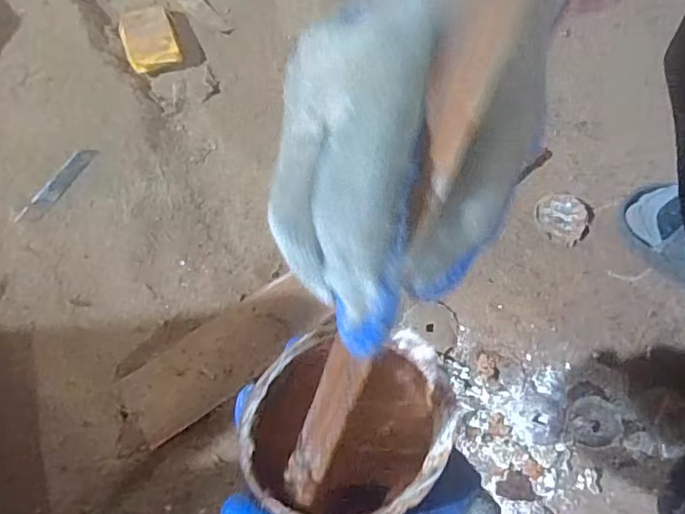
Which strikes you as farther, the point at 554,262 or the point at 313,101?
the point at 554,262

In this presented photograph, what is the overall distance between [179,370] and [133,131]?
0.934 ft

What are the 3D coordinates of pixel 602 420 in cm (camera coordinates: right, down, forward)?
(24.2, 15.1, 48.7)

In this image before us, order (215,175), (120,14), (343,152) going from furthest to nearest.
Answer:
1. (120,14)
2. (215,175)
3. (343,152)

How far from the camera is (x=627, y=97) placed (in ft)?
2.083

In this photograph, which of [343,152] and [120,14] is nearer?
[343,152]

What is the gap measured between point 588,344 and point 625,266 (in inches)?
3.76

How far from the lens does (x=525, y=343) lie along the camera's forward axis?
20.50 inches

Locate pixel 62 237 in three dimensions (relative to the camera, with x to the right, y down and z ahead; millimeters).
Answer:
(-280, -20, 567)

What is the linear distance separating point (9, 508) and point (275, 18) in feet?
1.971

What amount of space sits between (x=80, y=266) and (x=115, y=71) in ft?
0.835

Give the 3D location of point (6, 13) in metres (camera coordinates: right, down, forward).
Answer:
(-0.398, -0.291, 0.679)

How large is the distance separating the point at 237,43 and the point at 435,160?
623 millimetres

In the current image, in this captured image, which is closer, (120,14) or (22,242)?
(22,242)

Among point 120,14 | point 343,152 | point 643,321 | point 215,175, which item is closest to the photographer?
point 343,152

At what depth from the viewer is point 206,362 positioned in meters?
0.513

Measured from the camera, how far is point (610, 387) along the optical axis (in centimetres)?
49.8

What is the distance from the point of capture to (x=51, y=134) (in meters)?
0.612

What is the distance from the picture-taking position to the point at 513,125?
150 millimetres

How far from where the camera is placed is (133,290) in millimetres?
553

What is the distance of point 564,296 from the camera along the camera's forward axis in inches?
21.06

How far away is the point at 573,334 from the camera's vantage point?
52.1cm

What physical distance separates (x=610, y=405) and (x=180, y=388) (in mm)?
398
